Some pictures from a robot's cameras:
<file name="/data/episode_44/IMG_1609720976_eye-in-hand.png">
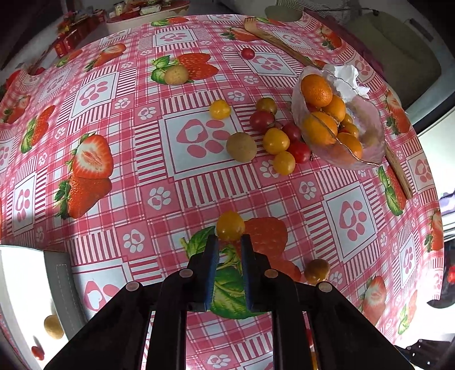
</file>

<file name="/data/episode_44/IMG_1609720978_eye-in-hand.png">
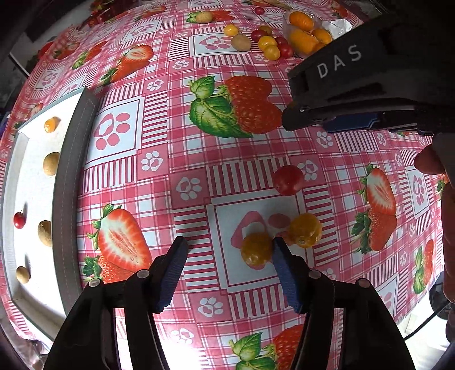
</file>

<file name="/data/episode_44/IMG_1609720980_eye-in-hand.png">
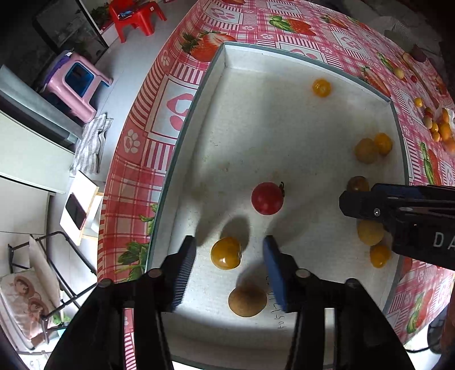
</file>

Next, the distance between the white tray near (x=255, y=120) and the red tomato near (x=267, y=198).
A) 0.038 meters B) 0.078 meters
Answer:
B)
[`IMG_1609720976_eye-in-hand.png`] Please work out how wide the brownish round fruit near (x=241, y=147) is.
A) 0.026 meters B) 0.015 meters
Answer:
A)
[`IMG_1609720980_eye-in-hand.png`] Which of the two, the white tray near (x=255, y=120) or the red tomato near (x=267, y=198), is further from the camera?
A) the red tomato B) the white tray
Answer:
B)
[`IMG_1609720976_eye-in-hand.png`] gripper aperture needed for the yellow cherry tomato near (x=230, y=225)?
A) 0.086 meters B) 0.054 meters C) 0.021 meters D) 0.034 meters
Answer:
C)
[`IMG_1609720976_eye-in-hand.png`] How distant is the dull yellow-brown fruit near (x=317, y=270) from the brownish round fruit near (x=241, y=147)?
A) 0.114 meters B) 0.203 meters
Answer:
A)
